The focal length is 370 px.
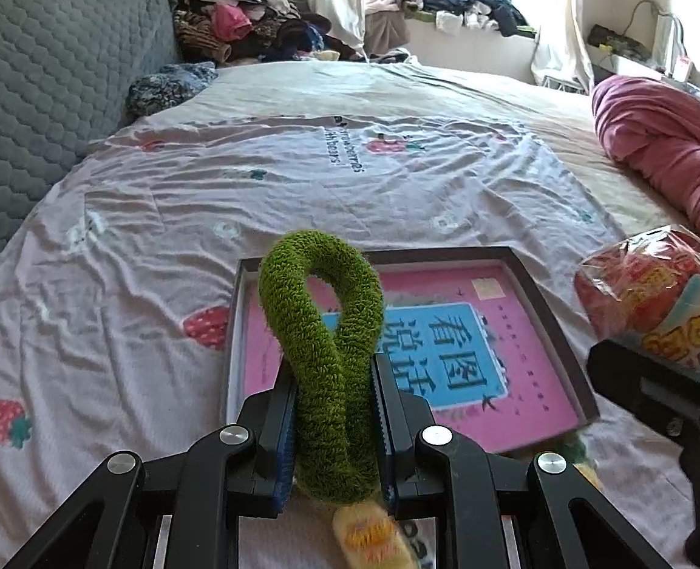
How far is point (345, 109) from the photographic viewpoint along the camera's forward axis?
83.7 cm

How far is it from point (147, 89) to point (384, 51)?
1.783m

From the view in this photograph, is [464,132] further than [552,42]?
No

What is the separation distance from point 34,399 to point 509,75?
10.357 ft

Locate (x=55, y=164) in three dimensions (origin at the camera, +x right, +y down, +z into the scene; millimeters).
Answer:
(-634, -251, 592)

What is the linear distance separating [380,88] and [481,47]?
1.901m

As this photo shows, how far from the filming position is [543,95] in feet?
3.911

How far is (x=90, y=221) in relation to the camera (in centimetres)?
45.0

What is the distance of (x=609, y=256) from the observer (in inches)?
4.12

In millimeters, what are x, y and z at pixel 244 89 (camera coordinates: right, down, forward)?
(-321, -596, 1009)

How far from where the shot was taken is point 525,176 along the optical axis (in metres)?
0.590

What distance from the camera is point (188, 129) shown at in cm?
67.1

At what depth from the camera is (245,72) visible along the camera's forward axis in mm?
1194

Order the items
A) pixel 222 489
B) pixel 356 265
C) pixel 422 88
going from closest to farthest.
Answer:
pixel 222 489
pixel 356 265
pixel 422 88

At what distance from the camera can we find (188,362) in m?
0.317

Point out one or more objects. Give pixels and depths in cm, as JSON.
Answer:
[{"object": "shallow dark-rimmed box", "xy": [552, 321], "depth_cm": 33.3}]

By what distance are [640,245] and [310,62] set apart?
1499 mm

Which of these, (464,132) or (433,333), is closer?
(433,333)
